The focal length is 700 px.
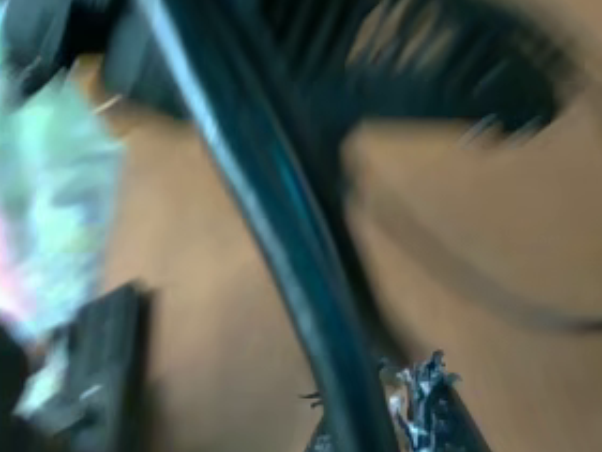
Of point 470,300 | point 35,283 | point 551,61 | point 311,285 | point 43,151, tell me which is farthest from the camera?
point 35,283

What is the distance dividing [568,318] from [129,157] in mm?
601

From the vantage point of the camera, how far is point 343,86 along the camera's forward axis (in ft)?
0.44

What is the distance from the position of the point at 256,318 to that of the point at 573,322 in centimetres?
22.7

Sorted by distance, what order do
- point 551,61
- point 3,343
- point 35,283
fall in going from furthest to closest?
1. point 35,283
2. point 3,343
3. point 551,61

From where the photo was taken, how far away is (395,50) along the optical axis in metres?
0.13

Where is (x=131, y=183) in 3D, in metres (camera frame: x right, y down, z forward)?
(-0.183, -0.048, 0.786)

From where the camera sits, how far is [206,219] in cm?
64.6

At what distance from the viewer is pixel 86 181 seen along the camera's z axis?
3.156ft

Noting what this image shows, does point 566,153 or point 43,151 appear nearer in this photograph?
point 566,153

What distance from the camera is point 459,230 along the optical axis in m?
0.47

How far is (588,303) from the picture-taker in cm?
37.1

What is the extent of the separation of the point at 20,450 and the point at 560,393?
27.6cm

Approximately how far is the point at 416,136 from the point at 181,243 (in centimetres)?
23.1

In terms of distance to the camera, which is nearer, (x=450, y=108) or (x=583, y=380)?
(x=450, y=108)

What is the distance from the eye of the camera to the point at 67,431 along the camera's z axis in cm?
46.8

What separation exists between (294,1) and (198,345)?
1.361ft

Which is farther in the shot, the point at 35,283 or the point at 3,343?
the point at 35,283

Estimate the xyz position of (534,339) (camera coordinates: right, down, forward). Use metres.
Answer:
(0.128, 0.062, 0.372)

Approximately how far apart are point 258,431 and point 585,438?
0.636 feet

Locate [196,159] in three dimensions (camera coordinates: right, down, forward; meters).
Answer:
(-0.109, -0.071, 0.752)

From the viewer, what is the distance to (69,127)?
3.011 feet

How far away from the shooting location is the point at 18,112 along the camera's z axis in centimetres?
90.0
